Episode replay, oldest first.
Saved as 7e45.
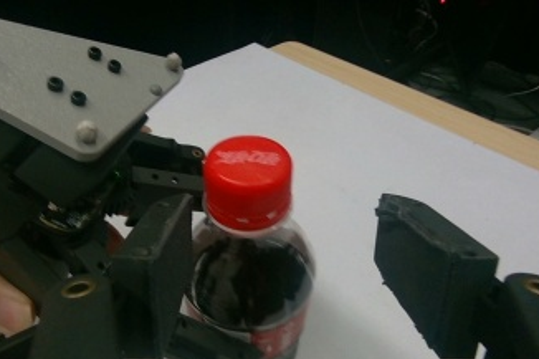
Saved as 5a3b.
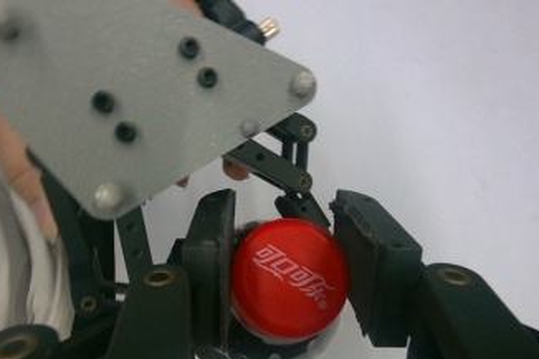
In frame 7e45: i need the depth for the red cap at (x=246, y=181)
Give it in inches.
4.4 in

